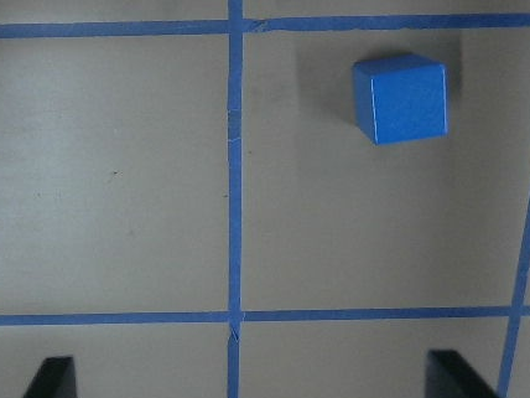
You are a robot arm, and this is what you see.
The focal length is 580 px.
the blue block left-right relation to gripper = right
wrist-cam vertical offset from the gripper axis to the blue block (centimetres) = 8 up
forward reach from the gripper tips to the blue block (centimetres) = 23
